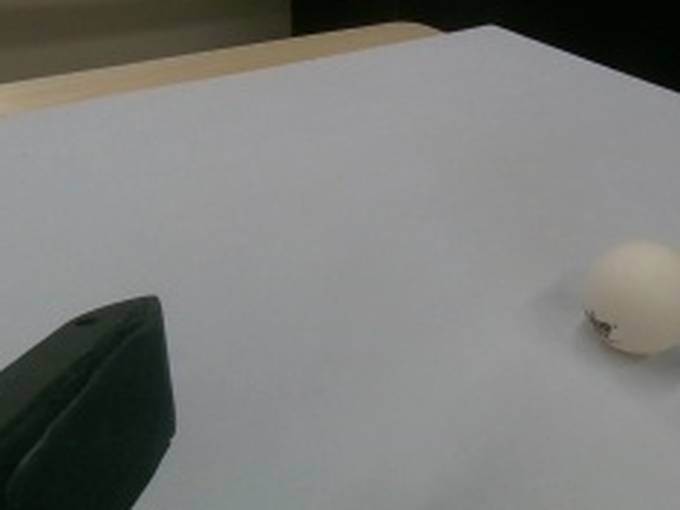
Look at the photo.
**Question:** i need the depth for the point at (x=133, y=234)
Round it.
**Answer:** 26 centimetres

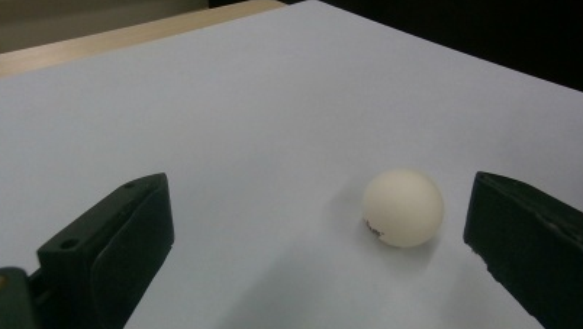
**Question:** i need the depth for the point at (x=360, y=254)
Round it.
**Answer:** 17 centimetres

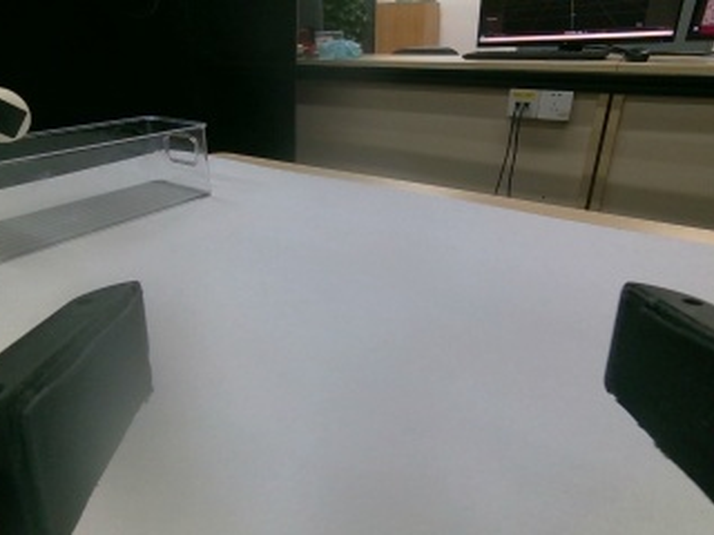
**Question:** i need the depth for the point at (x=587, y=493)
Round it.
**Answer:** 18 centimetres

